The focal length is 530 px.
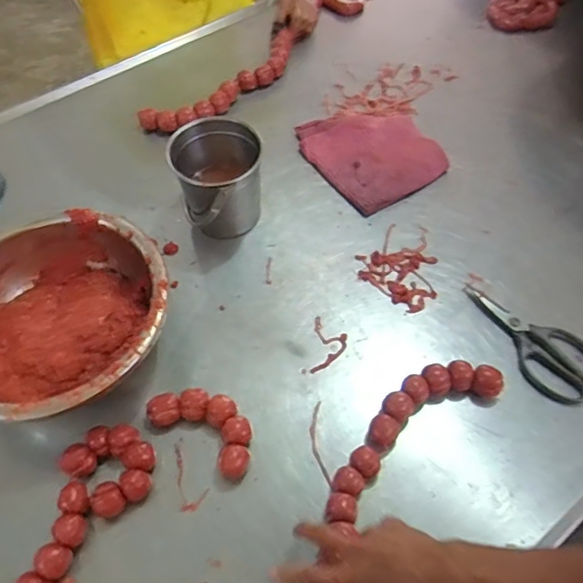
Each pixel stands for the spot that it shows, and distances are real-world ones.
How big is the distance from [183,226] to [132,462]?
36.7cm

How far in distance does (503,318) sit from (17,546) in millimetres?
645

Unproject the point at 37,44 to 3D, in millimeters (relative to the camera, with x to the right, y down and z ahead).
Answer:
(-908, -883, 1902)

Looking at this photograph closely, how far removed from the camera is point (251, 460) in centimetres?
62.6

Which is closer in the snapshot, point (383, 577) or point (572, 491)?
point (383, 577)

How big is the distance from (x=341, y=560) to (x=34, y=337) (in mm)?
447

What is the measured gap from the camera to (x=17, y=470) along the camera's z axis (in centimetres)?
63.4

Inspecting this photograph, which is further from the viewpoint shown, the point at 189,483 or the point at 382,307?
the point at 382,307

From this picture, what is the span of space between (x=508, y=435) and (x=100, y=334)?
515 millimetres

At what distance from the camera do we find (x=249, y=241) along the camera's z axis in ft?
2.613

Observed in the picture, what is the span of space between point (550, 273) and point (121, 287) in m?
0.590

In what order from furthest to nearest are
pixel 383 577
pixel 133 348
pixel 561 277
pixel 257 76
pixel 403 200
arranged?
pixel 257 76 > pixel 403 200 > pixel 561 277 > pixel 133 348 > pixel 383 577

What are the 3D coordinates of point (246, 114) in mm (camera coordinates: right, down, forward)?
(-78, -304, 911)

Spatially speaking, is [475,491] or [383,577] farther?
[475,491]

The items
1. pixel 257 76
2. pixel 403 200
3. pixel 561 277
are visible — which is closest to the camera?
pixel 561 277

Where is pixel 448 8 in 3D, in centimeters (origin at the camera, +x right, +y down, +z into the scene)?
(31.9, -57.4, 107.8)

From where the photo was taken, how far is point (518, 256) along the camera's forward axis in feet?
2.433

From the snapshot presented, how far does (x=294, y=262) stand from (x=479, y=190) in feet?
0.986

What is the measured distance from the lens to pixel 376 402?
0.669 metres

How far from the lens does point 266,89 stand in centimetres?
93.3

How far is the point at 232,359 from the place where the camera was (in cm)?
69.6

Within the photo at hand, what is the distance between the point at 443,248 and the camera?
782 millimetres

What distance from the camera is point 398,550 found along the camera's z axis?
1.502 ft
